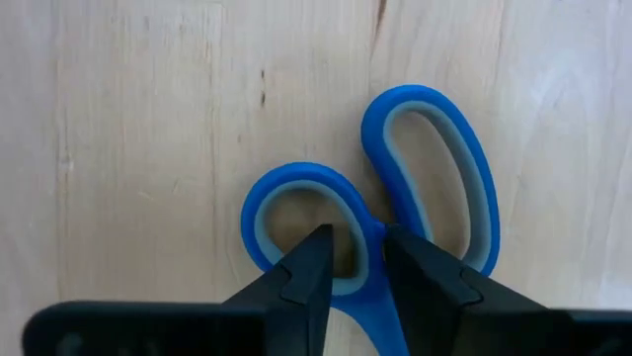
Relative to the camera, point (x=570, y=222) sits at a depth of 132 millimeters.
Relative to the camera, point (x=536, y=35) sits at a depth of 122 millimeters.
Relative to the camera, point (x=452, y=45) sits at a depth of 119 millimeters.
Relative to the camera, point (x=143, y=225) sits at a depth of 110 millimeters.
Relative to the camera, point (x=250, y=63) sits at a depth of 110 millimeters.
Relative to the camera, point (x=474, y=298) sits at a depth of 58 millimeters.
